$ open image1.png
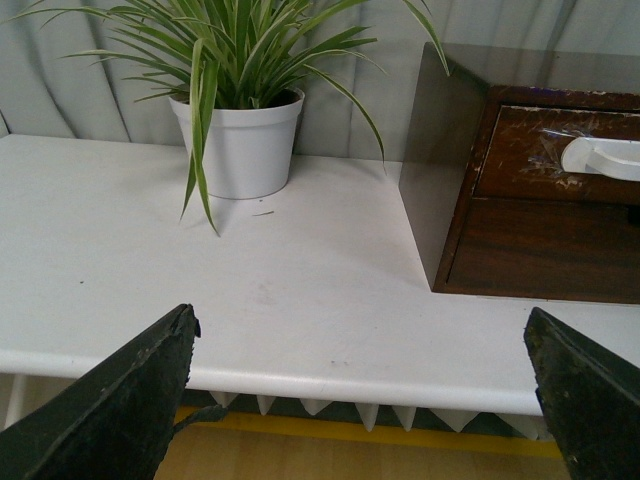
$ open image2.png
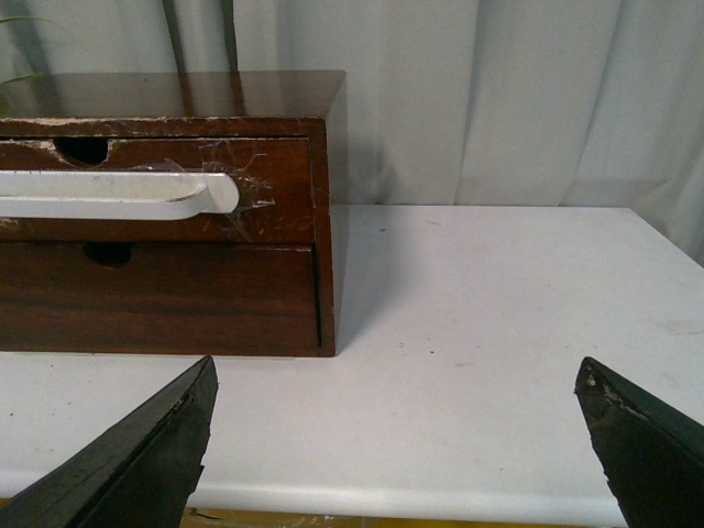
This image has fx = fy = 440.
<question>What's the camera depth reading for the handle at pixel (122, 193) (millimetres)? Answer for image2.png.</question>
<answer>302 mm</answer>
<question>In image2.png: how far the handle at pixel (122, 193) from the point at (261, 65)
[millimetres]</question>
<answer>314 mm</answer>
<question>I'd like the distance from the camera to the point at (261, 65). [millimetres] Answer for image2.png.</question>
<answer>540 mm</answer>
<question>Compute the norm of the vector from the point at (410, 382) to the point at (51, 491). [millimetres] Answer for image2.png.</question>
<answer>334 mm</answer>
